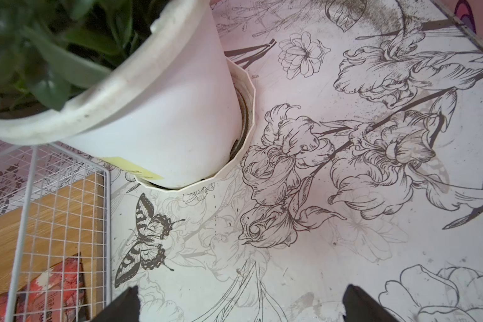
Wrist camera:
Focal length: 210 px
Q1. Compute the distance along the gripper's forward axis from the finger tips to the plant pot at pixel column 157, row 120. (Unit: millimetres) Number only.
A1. 66

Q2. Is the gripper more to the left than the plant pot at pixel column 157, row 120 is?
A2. no

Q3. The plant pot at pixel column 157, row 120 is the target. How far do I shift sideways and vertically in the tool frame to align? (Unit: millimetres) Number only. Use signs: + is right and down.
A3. -51, -60

